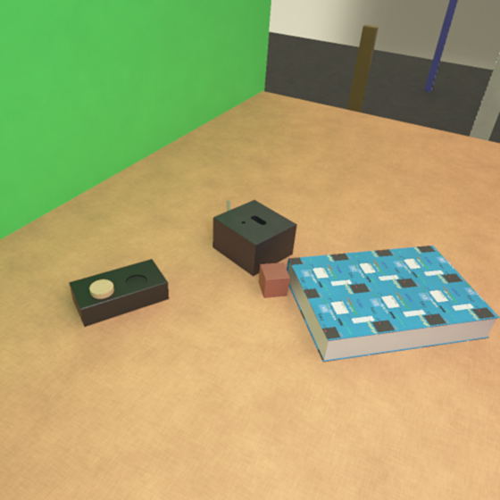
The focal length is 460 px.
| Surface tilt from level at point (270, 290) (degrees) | 90 |
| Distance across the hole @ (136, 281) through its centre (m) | 0.027 |
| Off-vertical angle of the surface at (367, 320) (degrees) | 90 |
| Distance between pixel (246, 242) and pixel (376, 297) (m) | 0.184 |
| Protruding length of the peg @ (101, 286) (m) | 0.007 |
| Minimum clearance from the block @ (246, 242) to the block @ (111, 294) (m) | 0.105 |
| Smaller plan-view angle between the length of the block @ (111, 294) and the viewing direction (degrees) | 56 |
